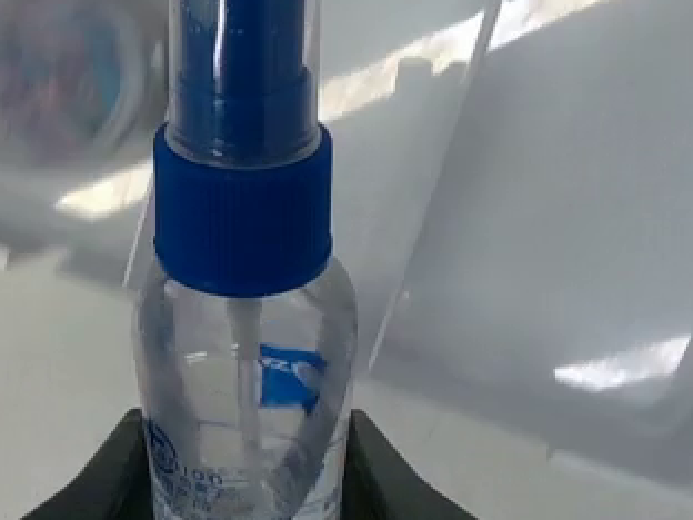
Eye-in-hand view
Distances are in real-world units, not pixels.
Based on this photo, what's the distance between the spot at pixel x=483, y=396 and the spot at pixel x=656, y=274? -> About 6.6 cm
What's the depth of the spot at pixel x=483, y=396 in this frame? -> About 29.1 cm
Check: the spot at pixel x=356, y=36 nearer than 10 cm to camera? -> No
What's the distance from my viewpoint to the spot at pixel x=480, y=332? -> About 28.6 cm
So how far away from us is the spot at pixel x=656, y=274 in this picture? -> About 27.6 cm
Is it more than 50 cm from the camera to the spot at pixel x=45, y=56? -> No
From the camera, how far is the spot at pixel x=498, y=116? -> About 27.3 cm
